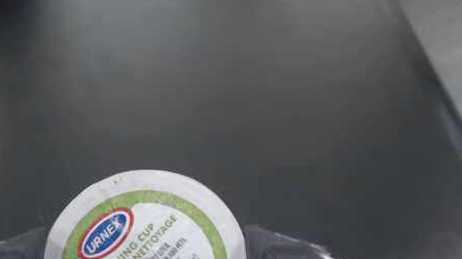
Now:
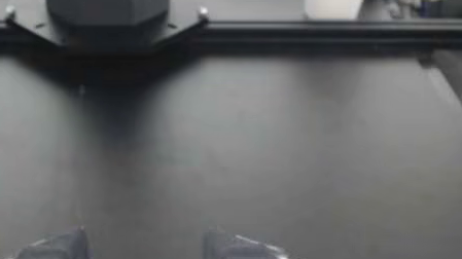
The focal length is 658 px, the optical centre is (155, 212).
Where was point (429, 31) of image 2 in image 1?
out of view
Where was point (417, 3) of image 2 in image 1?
out of view
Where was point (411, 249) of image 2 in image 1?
[330, 158]
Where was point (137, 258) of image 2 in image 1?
[26, 192]
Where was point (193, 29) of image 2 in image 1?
out of view
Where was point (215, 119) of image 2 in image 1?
[109, 8]
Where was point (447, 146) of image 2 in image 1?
[367, 30]
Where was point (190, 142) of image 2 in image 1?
[81, 39]
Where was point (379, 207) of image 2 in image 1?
[295, 109]
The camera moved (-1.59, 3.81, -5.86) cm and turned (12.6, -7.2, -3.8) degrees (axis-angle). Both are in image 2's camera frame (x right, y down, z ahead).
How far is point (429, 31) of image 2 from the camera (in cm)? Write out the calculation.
Same point in image 1: out of view, so can't triangulate
Depth by eye ≈ 64.6 cm
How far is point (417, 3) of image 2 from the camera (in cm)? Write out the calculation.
Same point in image 1: out of view, so can't triangulate
Depth by eye ≈ 74.5 cm
